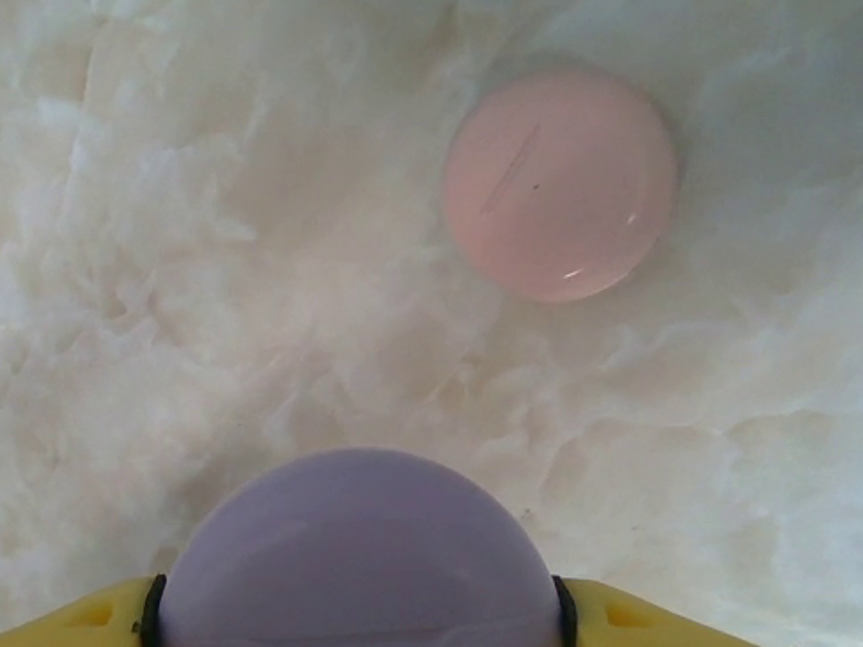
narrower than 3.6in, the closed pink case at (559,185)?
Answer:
yes
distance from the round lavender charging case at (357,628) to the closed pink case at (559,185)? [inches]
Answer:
roughly 4.0in
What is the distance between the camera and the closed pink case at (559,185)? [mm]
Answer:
roughly 141mm
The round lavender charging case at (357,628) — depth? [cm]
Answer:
roughly 7.5cm
